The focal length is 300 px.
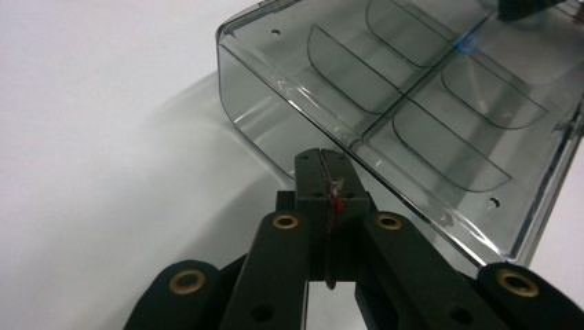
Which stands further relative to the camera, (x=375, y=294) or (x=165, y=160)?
(x=165, y=160)

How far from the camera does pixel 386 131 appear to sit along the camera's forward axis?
0.171 meters

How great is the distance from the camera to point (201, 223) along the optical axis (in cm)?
12.3

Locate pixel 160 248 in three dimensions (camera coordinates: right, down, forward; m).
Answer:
(-0.051, 0.032, 0.115)

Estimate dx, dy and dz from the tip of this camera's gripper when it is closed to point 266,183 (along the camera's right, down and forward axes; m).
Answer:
(-0.021, 0.001, 0.023)

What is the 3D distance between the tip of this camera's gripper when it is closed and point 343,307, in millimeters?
50

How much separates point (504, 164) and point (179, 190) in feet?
0.582

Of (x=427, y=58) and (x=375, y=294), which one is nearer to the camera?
(x=375, y=294)

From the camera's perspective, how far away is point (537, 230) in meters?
0.146

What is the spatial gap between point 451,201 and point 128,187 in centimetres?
15.1

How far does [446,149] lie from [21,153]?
8.14 inches

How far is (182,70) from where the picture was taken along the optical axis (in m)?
0.158

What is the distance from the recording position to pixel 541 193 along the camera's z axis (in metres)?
0.164

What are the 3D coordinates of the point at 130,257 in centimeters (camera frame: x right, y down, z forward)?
(-6.1, 3.5, 11.2)

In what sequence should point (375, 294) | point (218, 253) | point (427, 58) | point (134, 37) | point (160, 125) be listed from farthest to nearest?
point (427, 58) → point (134, 37) → point (160, 125) → point (218, 253) → point (375, 294)

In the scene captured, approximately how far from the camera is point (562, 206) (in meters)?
0.162

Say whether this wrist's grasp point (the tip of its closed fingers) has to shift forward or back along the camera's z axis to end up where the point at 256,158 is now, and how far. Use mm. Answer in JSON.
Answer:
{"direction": "forward", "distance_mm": 28}

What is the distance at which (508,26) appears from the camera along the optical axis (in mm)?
232

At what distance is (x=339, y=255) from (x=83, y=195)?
105mm

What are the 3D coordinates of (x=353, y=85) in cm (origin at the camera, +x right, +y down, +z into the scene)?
(3.7, -4.9, 18.4)

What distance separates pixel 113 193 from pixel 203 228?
0.040m

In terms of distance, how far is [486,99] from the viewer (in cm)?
19.9

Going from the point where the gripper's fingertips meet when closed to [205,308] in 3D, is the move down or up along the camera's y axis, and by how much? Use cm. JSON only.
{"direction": "down", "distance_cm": 1.9}

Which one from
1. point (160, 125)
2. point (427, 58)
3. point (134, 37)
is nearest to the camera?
point (160, 125)

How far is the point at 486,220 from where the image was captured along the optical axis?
0.147 meters

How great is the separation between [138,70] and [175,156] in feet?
0.181

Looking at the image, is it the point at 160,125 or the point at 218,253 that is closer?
the point at 218,253
